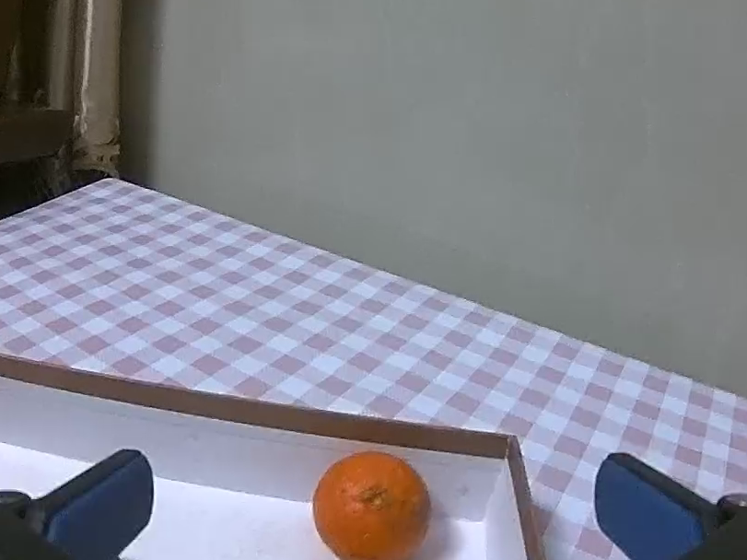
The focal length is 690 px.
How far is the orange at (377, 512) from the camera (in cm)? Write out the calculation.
Actual size ~ 4.2 cm
Edges: (318, 483), (426, 537)
Size in pixels = sqrt((426 - 318)**2 + (537 - 483)**2) = 121 px
Distance = focal length * actual size / size in pixels = 690 * 4.2 / 121 = 24.0 cm
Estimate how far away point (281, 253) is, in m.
0.484
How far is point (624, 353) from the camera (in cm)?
45.1
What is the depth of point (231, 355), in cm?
36.0
